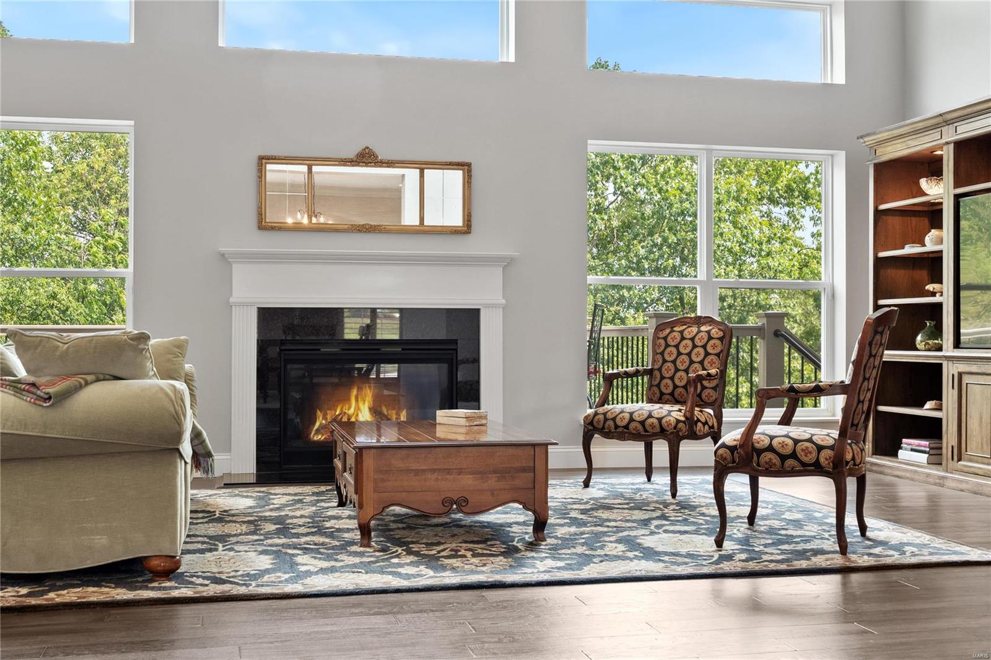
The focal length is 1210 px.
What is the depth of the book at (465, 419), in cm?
607.5
